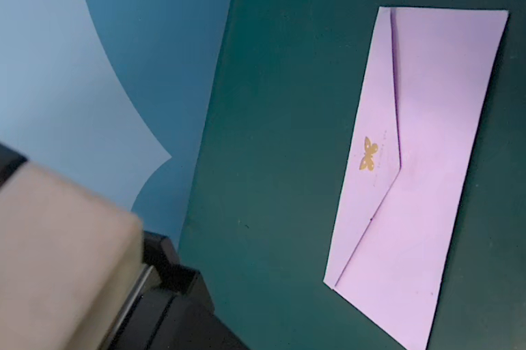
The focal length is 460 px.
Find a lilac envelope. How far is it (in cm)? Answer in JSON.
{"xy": [434, 46], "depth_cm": 32.7}
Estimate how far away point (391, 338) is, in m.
0.333
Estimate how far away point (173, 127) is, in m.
0.613
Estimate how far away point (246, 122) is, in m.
0.528
